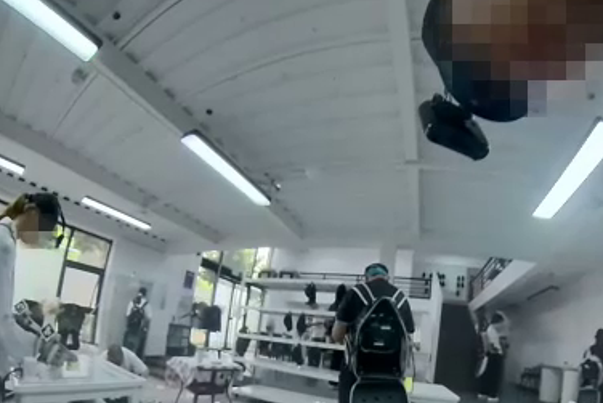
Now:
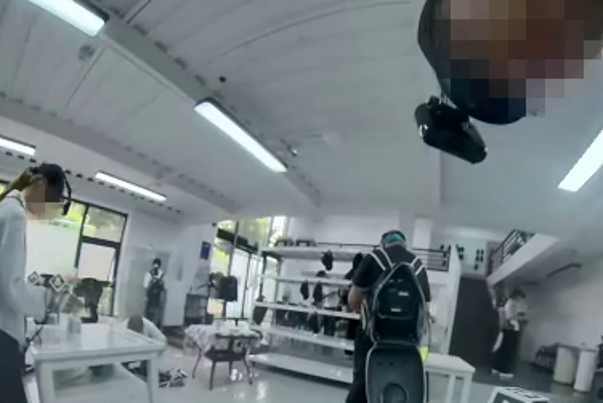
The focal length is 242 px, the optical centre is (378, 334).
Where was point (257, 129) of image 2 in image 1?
[242, 162]
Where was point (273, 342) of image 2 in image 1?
[256, 374]
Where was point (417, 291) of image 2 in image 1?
[400, 324]
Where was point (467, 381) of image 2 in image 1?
out of view
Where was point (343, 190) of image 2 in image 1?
[326, 222]
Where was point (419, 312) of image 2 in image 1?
[402, 345]
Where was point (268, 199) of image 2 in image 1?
[252, 231]
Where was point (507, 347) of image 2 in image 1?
[492, 371]
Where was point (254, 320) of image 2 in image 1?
[237, 351]
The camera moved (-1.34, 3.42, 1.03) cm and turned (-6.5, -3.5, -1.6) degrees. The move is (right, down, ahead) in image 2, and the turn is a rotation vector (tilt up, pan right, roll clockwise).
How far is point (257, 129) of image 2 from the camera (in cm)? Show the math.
Same point in image 1: (242, 162)
Lens distortion: too large to triangulate
Estimated depth: about 196.0 cm
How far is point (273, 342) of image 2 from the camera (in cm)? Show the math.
Same point in image 1: (256, 374)
Lens distortion: too large to triangulate
Estimated depth: about 402.7 cm
